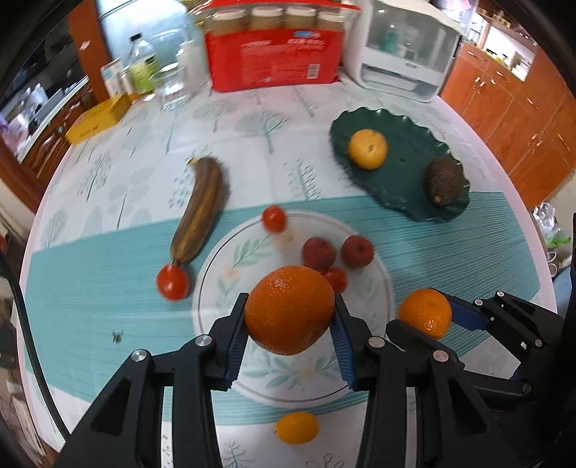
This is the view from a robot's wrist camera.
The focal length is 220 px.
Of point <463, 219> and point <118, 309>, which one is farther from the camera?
Point <463, 219>.
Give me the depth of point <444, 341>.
18.8 cm.
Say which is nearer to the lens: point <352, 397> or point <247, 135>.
Point <352, 397>.
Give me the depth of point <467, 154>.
34.2 cm.
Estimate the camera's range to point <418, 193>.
26.6 cm.
